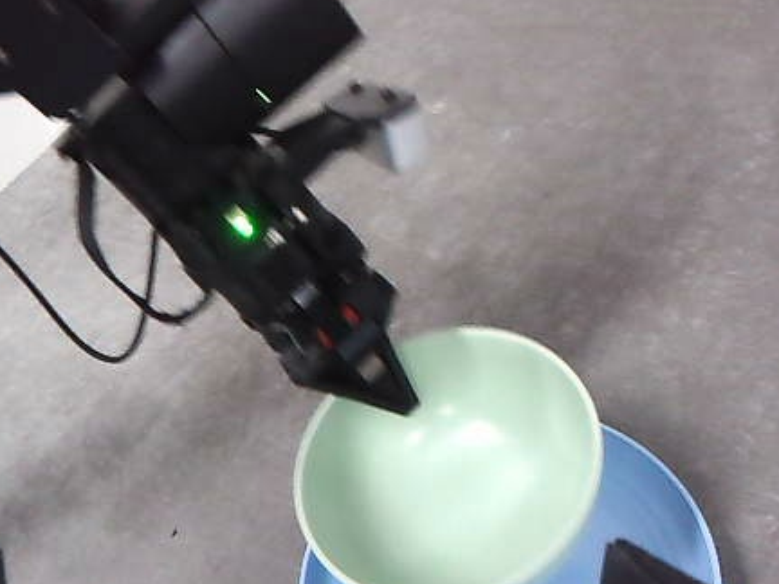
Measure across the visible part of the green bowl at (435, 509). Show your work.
Actual size ≈ 13.8 cm
Edge pixels: (325, 564), (580, 381)
Apparent size = sqrt((580 - 325)^2 + (564 - 381)^2) = 314 px
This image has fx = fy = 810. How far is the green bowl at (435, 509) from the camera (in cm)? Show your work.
Depth = focal length * actual size / apparent size = 810 * 13.8 / 314 = 35.6 cm
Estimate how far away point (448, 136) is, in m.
0.67
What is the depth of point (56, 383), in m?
0.63
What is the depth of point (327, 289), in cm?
33.8
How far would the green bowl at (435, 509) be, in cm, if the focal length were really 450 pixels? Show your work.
Depth = focal length * actual size / apparent size = 450 * 13.8 / 314 = 19.8 cm
